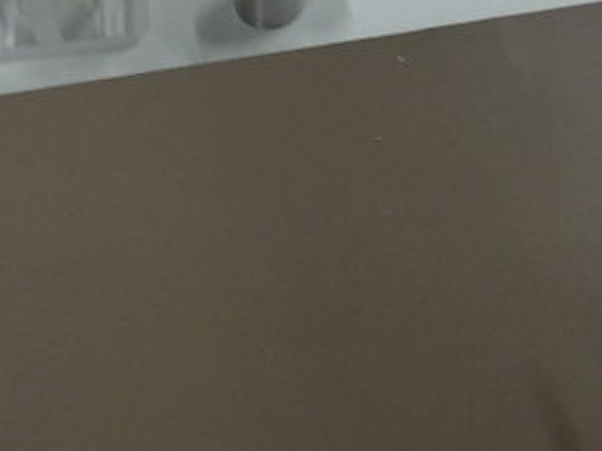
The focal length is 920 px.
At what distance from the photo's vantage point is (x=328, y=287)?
1.601 ft

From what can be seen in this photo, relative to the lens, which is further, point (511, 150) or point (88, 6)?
point (88, 6)

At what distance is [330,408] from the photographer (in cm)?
45.6

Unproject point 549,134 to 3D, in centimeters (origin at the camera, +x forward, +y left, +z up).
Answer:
(53.3, -14.3, 5.3)

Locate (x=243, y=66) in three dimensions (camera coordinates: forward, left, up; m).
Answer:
(0.563, 0.035, 0.098)

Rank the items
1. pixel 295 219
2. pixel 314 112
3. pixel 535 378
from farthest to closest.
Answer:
pixel 314 112
pixel 295 219
pixel 535 378

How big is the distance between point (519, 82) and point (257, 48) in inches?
8.71

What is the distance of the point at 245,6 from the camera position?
69.2cm

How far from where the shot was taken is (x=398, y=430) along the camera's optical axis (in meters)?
0.451

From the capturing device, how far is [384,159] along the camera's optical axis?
0.527 metres

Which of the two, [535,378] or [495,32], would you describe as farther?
[495,32]

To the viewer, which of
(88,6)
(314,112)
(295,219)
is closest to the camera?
(295,219)

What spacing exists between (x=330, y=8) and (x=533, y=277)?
31.1cm

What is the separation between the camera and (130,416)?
1.497 feet

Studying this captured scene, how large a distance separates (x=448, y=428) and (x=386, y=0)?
1.243 feet

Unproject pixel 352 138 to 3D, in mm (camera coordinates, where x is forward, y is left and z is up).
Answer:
(535, -30, 51)

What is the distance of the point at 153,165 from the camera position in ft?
1.730

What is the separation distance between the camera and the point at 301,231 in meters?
0.505

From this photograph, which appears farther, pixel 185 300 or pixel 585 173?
pixel 585 173

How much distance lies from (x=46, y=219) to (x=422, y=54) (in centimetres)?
24.4

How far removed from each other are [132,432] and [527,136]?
27.3 cm

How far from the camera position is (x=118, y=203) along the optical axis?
516 mm

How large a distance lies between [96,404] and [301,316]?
111 millimetres
